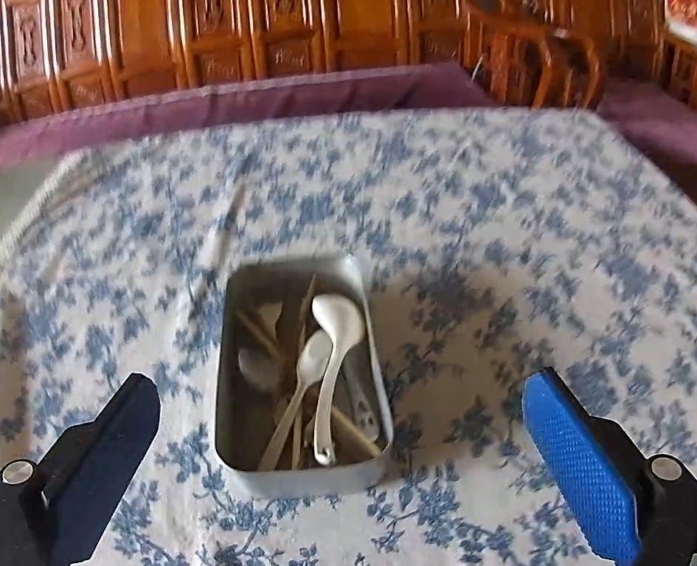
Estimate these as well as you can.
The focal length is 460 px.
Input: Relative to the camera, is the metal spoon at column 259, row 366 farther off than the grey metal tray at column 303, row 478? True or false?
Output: True
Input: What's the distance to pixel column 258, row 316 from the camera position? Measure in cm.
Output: Around 41.8cm
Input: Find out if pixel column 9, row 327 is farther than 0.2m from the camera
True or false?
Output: True
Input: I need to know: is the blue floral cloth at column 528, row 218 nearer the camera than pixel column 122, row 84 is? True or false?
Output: True
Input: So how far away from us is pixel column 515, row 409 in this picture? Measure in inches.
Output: Around 14.0in
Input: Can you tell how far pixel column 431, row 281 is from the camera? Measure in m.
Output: Around 0.471m
